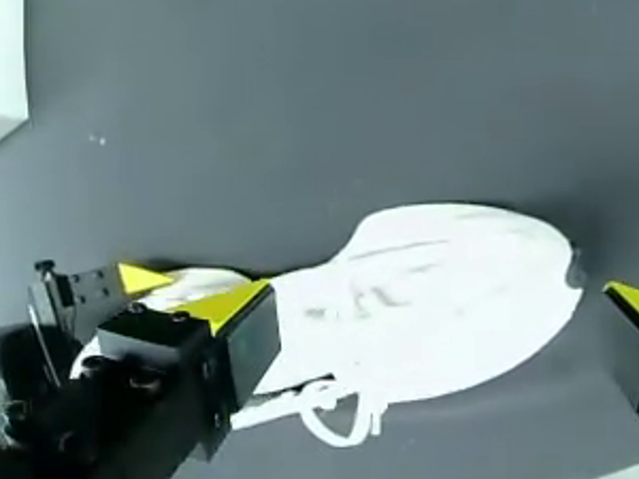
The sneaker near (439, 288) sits 202 millimeters from the camera.
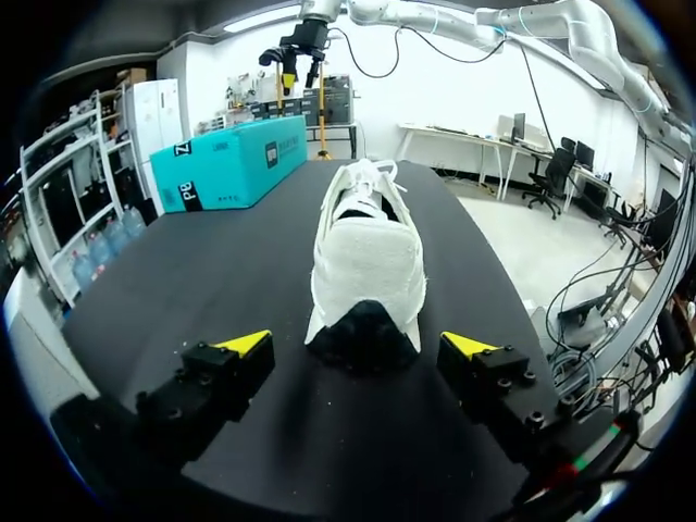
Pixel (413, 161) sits 2992 millimeters from the camera.
